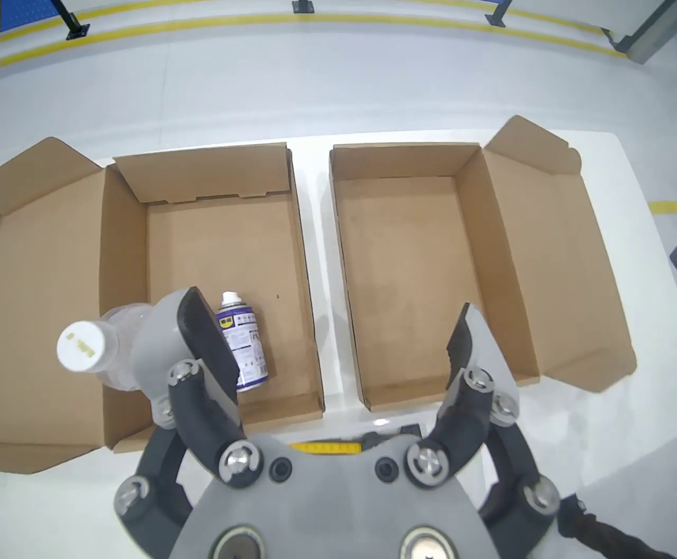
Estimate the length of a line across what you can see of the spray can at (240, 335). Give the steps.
Physical span ≈ 11.3 cm
Edges: (228, 291), (255, 386)
Apparent span = √((255 − 228)² + (386 − 291)²) = 99 px
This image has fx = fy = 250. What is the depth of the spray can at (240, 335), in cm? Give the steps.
Distance from the camera = focal length × physical span / apparent span = 250 × 11.3 / 99 = 28.5 cm
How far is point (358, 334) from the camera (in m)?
0.34
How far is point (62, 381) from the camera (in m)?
0.24
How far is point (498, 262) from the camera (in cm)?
33.3
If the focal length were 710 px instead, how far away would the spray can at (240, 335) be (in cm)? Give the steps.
Distance from the camera = focal length × physical span / apparent span = 710 × 11.3 / 99 = 81.0 cm
